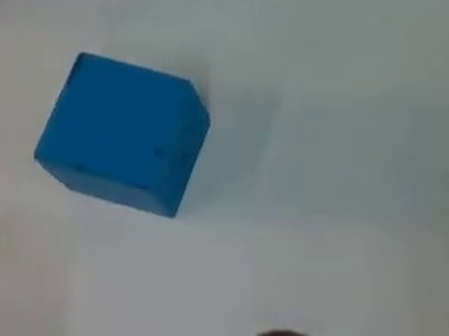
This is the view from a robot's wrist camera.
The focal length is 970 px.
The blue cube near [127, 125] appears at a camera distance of 0.392 m.
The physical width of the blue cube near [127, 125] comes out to 0.064 m.
